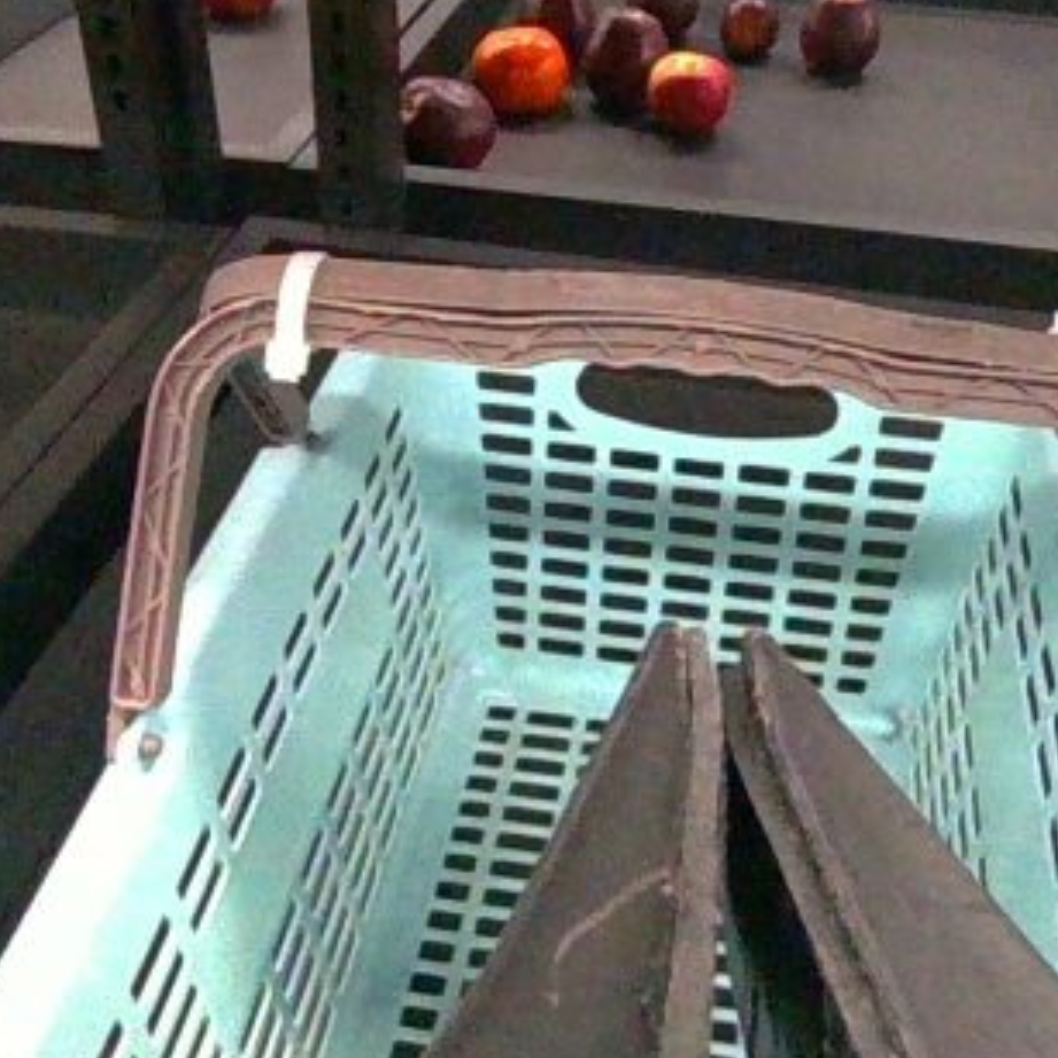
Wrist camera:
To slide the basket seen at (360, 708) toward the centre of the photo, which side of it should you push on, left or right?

left

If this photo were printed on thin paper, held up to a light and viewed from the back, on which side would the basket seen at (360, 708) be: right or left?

right

